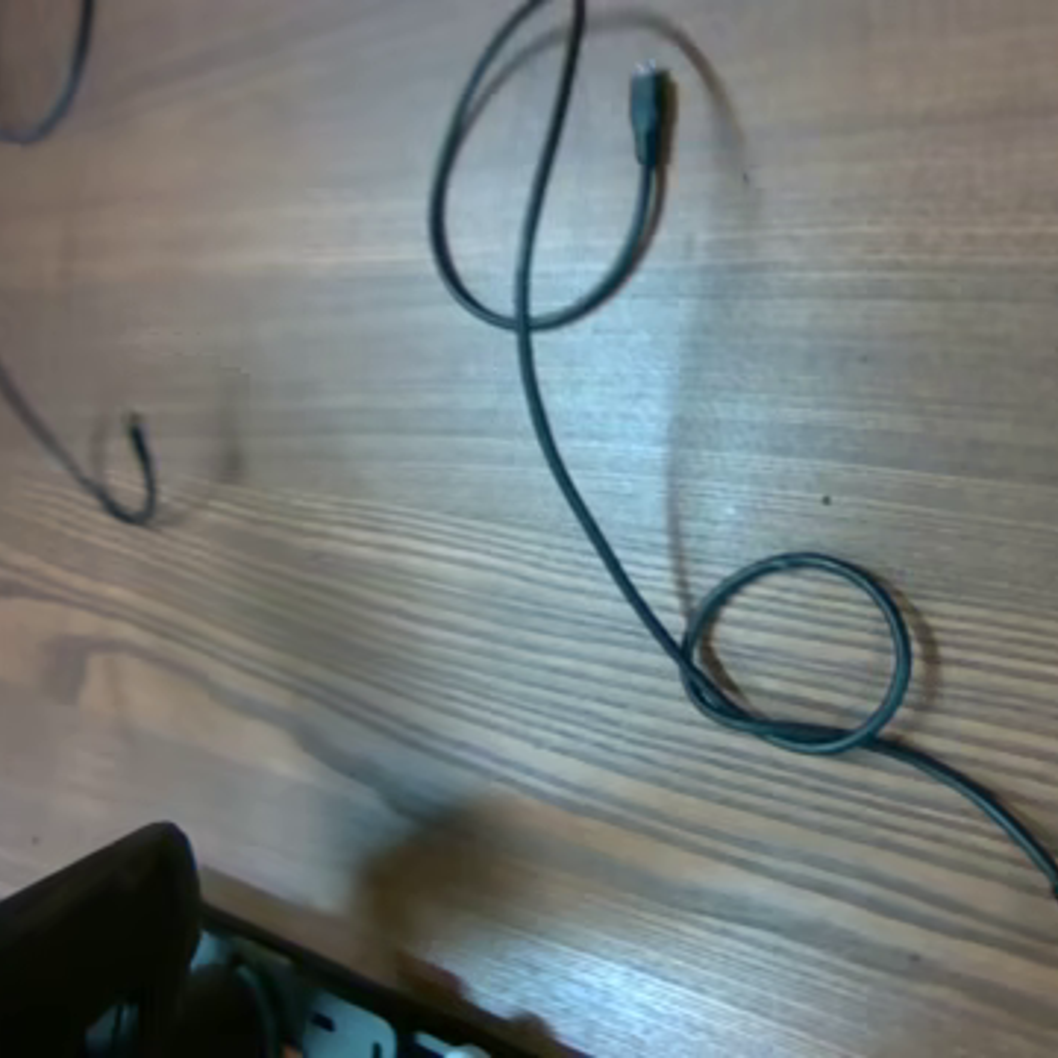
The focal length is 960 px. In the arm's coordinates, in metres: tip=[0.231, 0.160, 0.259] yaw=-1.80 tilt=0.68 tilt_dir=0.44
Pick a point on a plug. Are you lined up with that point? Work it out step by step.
Plug: pixel (650, 92)
Spot straight below the gripper: (1015, 685)
Gap right in the image ~ -0.141 m
Gap up in the image ~ 0.248 m
Image right, in the arm's axes = (cos(yaw), sin(yaw)) = (cos(-1.80), sin(-1.80)) = (-0.227, -0.974)
Image up, in the arm's axes = (-sin(yaw), cos(yaw)) = (0.974, -0.227)
Move = gap right * image right + gap up * image up = -0.141 * (-0.227, -0.974) + 0.248 * (0.974, -0.227) = (0.274, 0.081) m
Target = tip + move = (0.231, 0.160) + (0.274, 0.081) = (0.505, 0.241) m
Length of the move = sqrt(0.274**2 + 0.081**2) = 0.286 m
Lined up (within 0.02 m)? 0.286 >= 0.02, so no
